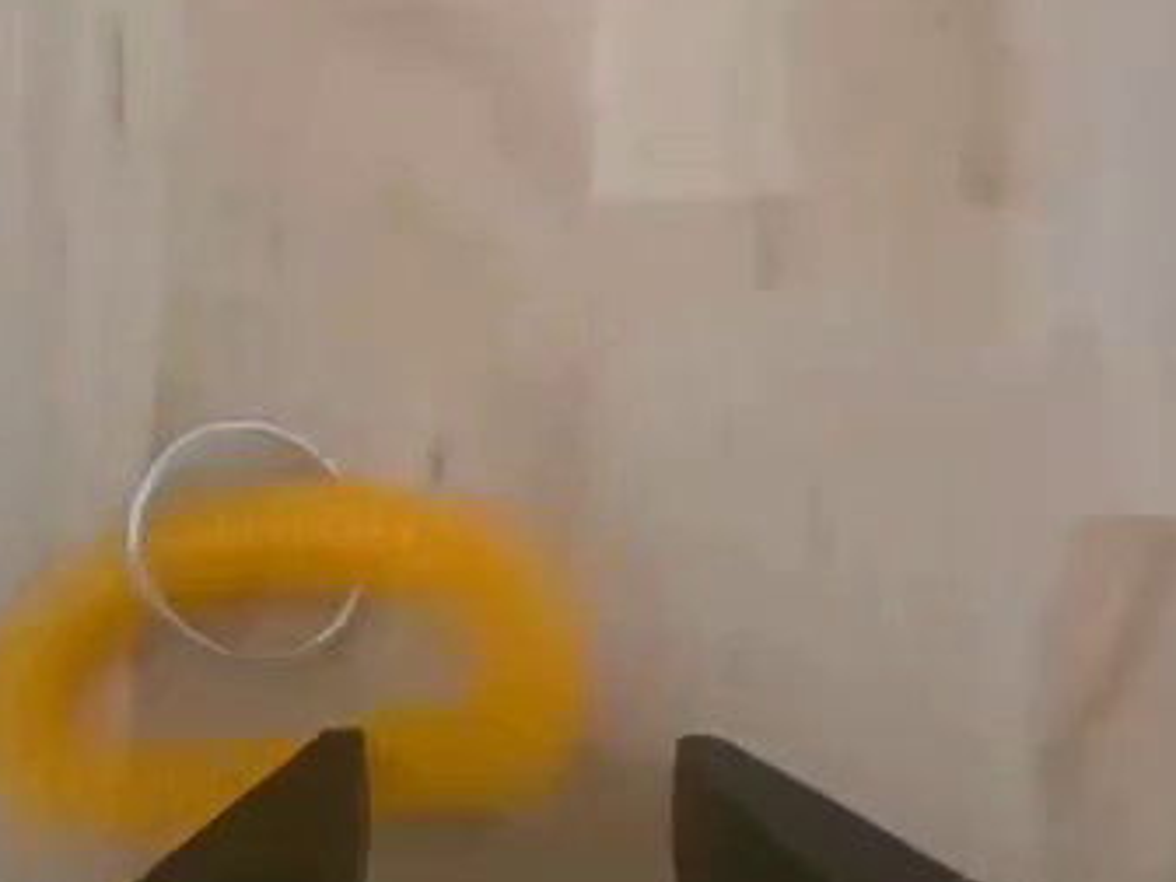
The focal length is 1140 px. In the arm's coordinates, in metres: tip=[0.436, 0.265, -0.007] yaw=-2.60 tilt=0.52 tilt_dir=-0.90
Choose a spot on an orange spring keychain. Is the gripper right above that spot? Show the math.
Orange spring keychain: at (271, 673)
Where the gripper would land: (529, 782)
Gap right in the image ≈ -0.027 m
Gap up in the image ≈ 0.012 m
Image right, in the arm's axes = (cos(yaw), sin(yaw)) = (cos(-2.60), sin(-2.60)) = (-0.857, -0.516)
Image up, in the arm's axes = (-sin(yaw), cos(yaw)) = (0.516, -0.857)
Move = gap right × image right + gap up × image up = -0.027 × (-0.857, -0.516) + 0.012 × (0.516, -0.857) = (0.029, 0.004) m
Target = tip + move = (0.436, 0.265) + (0.029, 0.004) = (0.465, 0.269) m
Length of the move = √(0.029² + 0.004²) = 0.029 m
Lined up (within 0.02 m)? 0.029 ≥ 0.02, so no
